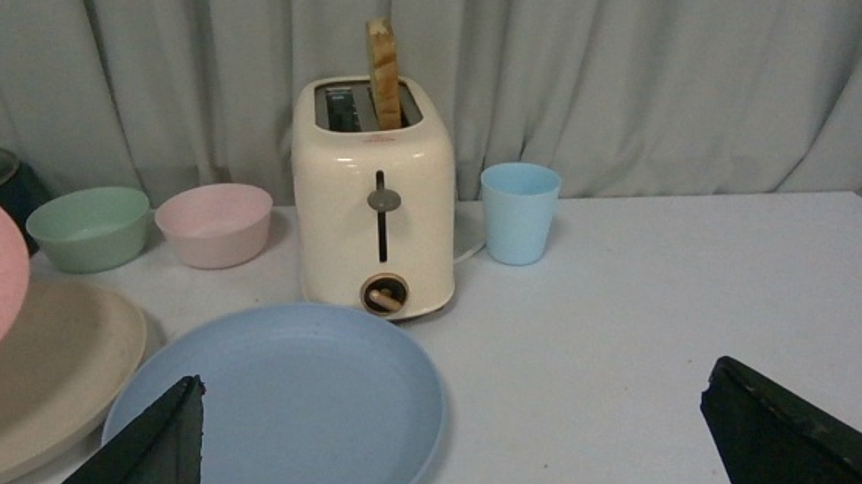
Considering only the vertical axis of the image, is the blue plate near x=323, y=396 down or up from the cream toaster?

down

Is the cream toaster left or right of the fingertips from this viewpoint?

left

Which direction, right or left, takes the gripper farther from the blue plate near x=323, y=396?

right

